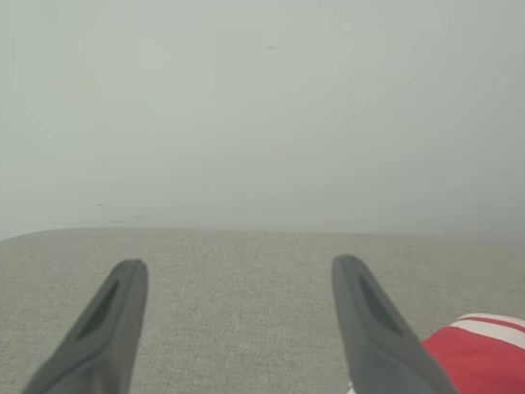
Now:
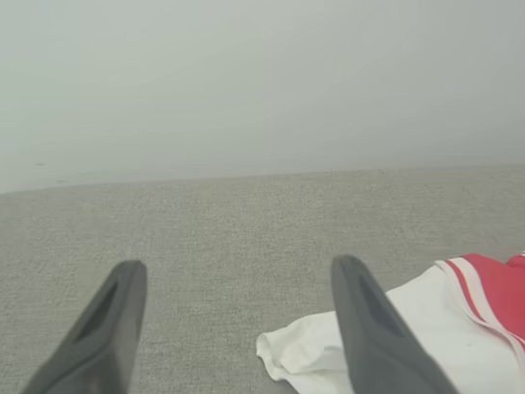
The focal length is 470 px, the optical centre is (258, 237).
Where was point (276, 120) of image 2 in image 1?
[322, 181]
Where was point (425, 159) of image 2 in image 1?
[465, 229]
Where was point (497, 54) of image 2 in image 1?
out of view
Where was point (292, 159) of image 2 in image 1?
[335, 219]
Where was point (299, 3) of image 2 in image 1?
[352, 78]
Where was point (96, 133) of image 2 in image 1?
[155, 181]
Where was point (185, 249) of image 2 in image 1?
[234, 294]
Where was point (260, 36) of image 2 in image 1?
[314, 105]
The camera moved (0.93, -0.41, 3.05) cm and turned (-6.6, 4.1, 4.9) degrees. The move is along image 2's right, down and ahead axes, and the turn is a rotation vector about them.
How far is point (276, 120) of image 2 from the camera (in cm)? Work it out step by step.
In image 1: (322, 181)
Lens distortion: small
Corrected for the turn = (322, 181) rotated by (6.6, -4.1, -4.9) degrees = (282, 122)
Shift in x = 282 - 276 = 6 px, too small to triangulate
Estimated depth: about 62.0 cm
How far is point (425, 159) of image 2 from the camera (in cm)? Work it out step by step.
In image 1: (465, 229)
Lens distortion: small
Corrected for the turn = (465, 229) rotated by (6.6, -4.1, -4.9) degrees = (424, 160)
Shift in x = 424 - 425 = -1 px, too small to triangulate
Estimated depth: about 64.7 cm
